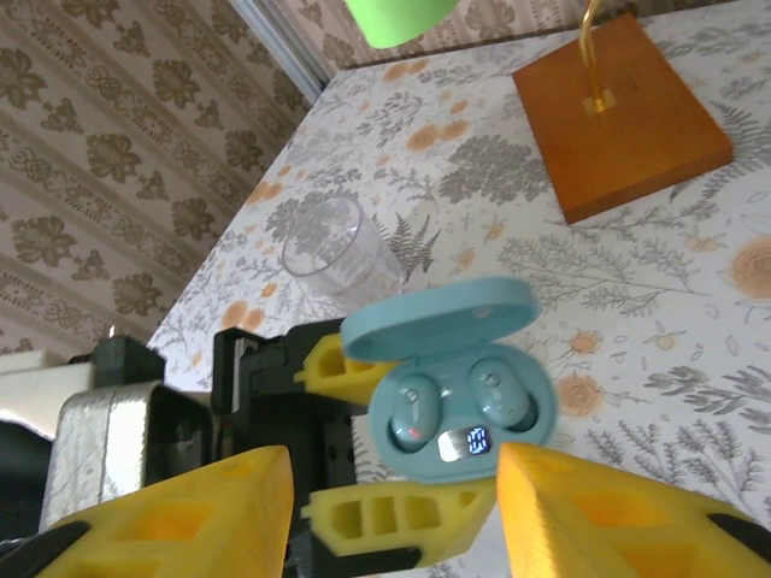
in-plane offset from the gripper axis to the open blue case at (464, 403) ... 2.2 centimetres right; 2.2 centimetres down
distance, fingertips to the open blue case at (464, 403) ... 5.6 centimetres
